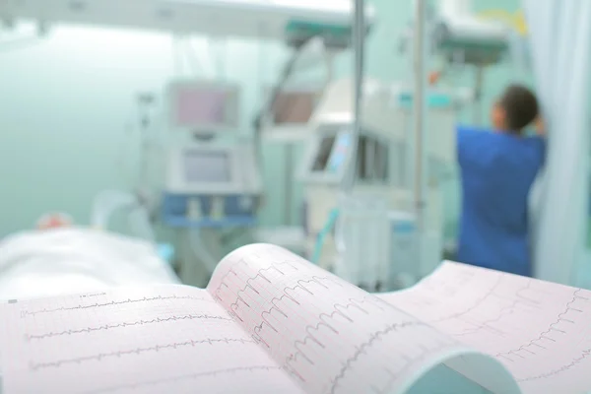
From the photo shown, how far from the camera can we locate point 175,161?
342 centimetres

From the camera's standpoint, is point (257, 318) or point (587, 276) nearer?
point (257, 318)

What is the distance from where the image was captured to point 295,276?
734 mm

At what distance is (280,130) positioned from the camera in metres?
3.34

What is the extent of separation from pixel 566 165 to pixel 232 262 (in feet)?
5.17

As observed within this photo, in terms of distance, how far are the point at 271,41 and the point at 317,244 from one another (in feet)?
8.37

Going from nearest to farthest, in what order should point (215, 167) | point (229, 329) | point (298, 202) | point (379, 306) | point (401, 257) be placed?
1. point (379, 306)
2. point (229, 329)
3. point (401, 257)
4. point (215, 167)
5. point (298, 202)

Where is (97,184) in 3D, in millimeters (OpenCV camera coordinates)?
(-1477, -92, 3979)

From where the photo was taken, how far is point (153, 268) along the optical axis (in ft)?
6.19

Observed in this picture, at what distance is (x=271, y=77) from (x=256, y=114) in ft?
2.18

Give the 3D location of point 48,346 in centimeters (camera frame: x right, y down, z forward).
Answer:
(-29, 17, 62)

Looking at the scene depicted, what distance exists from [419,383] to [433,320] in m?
0.18

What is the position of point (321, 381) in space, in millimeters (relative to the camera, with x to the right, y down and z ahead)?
(27, 188, 545)

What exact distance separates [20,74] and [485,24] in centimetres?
315

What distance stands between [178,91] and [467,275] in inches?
106

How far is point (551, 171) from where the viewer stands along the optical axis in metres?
2.08

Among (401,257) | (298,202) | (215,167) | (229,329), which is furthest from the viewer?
(298,202)

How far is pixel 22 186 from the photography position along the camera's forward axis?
151 inches

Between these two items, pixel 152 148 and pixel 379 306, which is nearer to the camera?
pixel 379 306

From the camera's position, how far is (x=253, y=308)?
750 mm

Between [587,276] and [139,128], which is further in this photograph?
[139,128]

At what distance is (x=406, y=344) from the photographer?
51 centimetres

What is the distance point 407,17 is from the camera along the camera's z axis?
14.6ft
